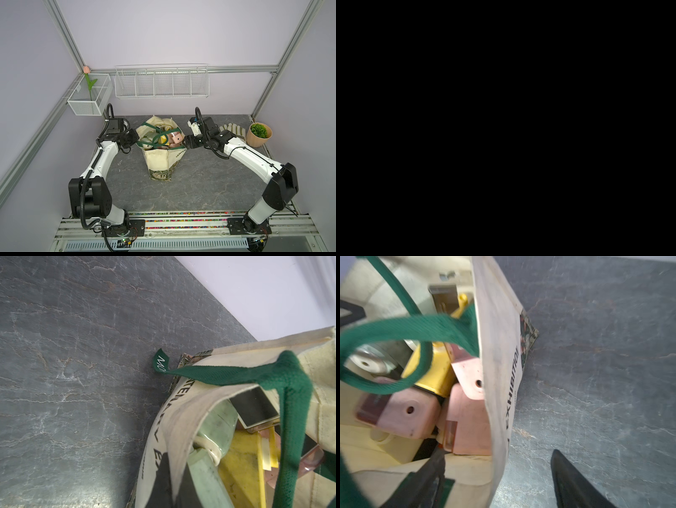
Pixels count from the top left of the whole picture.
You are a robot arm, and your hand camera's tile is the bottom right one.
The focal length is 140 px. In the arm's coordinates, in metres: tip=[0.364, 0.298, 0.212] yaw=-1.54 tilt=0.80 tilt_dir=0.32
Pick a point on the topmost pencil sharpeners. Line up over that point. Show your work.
Topmost pencil sharpeners: at (407, 412)
Going straight down, the gripper lands at: (524, 437)
Error right in the picture ≈ -0.113 m
Error up in the picture ≈ 0.032 m
Picture right, in the arm's axes = (cos(yaw), sin(yaw)) = (cos(-1.54), sin(-1.54)) = (0.031, -1.000)
Picture up, in the arm's axes = (-sin(yaw), cos(yaw)) = (1.000, 0.031)
Move = error right * picture right + error up * picture up = -0.113 * (0.031, -1.000) + 0.032 * (1.000, 0.031) = (0.028, 0.114) m
New position = tip + move = (0.364, 0.298) + (0.028, 0.114) = (0.392, 0.412) m
Distance to move = sqrt(0.028^2 + 0.114^2) = 0.117 m
Lined up to begin with (within 0.02 m)? 0.117 >= 0.02, so no
